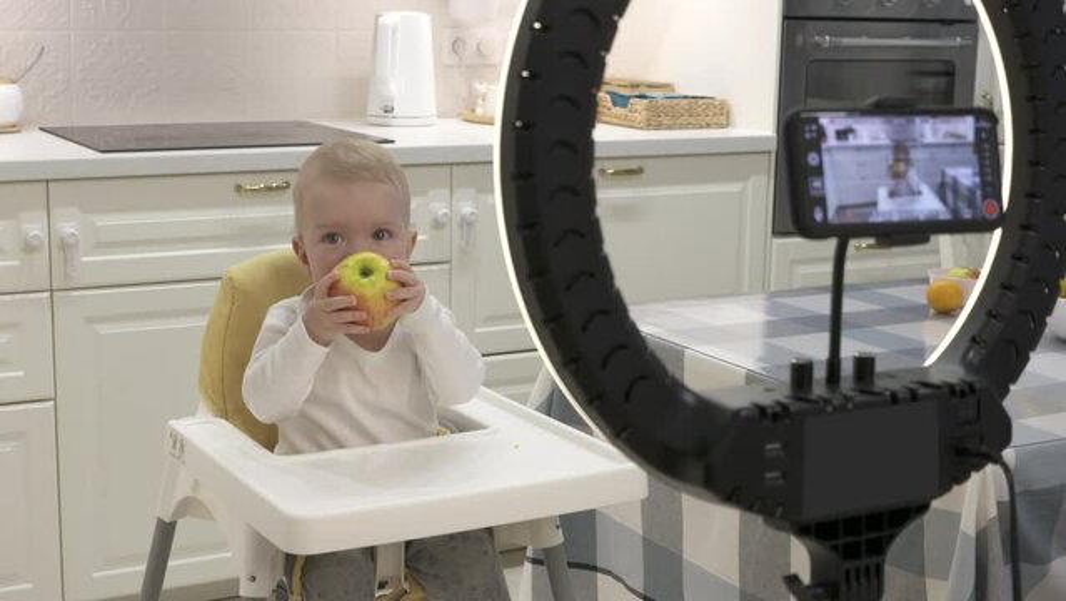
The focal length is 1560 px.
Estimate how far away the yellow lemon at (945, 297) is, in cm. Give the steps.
Edges: (926, 297), (964, 297)
Actual size across the view ≈ 5.0 cm
Size in pixels = 964 - 926 = 38 px
Depth = focal length · actual size / size in pixels = 1560 · 5.0 / 38 = 205.3 cm
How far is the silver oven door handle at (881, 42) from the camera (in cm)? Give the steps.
Edges: (811, 41), (972, 41)
Actual size across the view ≈ 38.0 cm
Size in pixels = 972 - 811 = 161 px
Depth = focal length · actual size / size in pixels = 1560 · 38.0 / 161 = 368.2 cm
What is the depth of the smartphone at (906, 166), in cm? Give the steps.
Edges: (788, 175), (1001, 169)
Actual size across the view ≈ 9.6 cm
Size in pixels = √((1001 - 788)² + (175 - 169)²) = 213 px
Depth = focal length · actual size / size in pixels = 1560 · 9.6 / 213 = 70.3 cm
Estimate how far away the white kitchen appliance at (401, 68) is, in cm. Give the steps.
Edges: (402, 10), (401, 126)
Actual size across the view ≈ 25.8 cm
Size in pixels = √((402 - 401)² + (126 - 10)²) = 116 px
Depth = focal length · actual size / size in pixels = 1560 · 25.8 / 116 = 347.0 cm
